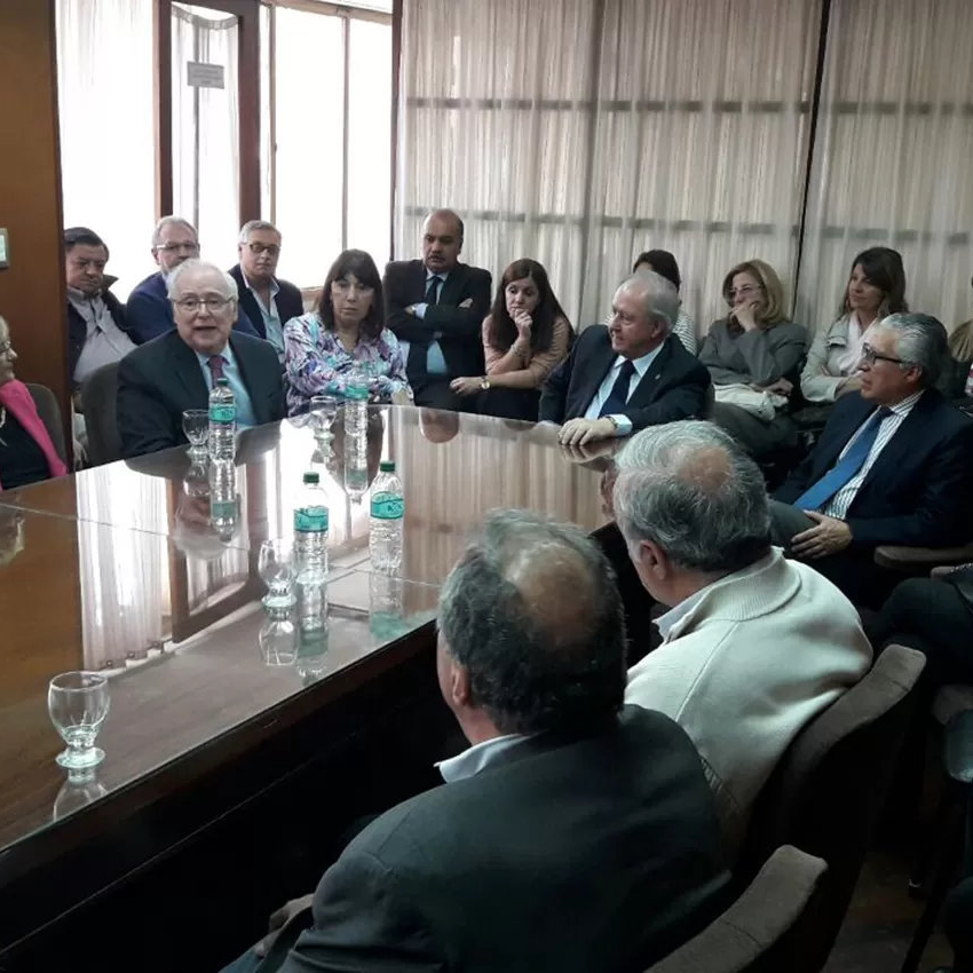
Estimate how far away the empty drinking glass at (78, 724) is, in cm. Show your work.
Edges: (75, 671), (87, 775)
Actual size: about 13.6 cm
Size in the image = sqrt((87 - 75)^2 + (775 - 671)^2) = 105 px
Focal length: about 1230 px
Depth = focal length * actual size / size in the image = 1230 * 13.6 / 105 = 159.3 cm
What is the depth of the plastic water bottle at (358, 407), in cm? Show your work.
Edges: (358, 366), (354, 437)
Actual size: about 22.8 cm
Size in the image = sqrt((358 - 354)^2 + (437 - 366)^2) = 71 px
Depth = focal length * actual size / size in the image = 1230 * 22.8 / 71 = 395.0 cm
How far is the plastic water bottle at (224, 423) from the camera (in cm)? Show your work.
Edges: (222, 376), (224, 460)
Actual size: about 22.7 cm
Size in the image = sqrt((224 - 222)^2 + (460 - 376)^2) = 84 px
Depth = focal length * actual size / size in the image = 1230 * 22.7 / 84 = 332.4 cm
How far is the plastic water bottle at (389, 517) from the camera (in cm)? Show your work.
Edges: (387, 460), (387, 573)
Actual size: about 24.2 cm
Size in the image = 573 - 460 = 113 px
Depth = focal length * actual size / size in the image = 1230 * 24.2 / 113 = 263.4 cm
